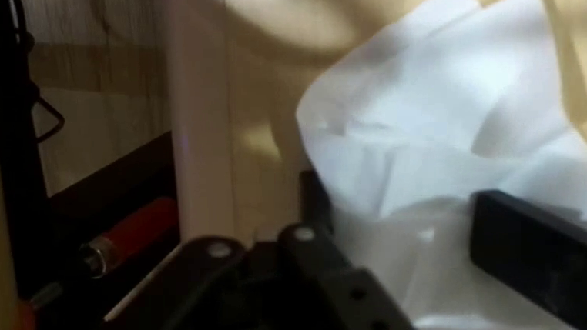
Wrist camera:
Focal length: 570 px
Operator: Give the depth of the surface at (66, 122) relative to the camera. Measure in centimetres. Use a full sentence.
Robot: The camera is separated from the surface at (66, 122) by 117.5 centimeters.
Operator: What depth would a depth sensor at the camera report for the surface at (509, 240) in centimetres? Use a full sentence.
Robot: Along the camera's viewing axis, the surface at (509, 240) is 14.0 centimeters out.
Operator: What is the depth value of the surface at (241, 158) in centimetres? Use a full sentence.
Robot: In camera coordinates, the surface at (241, 158) has a depth of 17.5 centimeters.
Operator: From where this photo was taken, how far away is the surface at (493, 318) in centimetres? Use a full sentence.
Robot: The distance between the lens and the surface at (493, 318) is 17.1 centimeters.
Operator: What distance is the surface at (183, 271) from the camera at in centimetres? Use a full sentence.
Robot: The image puts the surface at (183, 271) at a depth of 11.3 centimeters.
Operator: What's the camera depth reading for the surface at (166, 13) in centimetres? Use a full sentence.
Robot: The z-distance from the camera to the surface at (166, 13) is 16.7 centimeters.
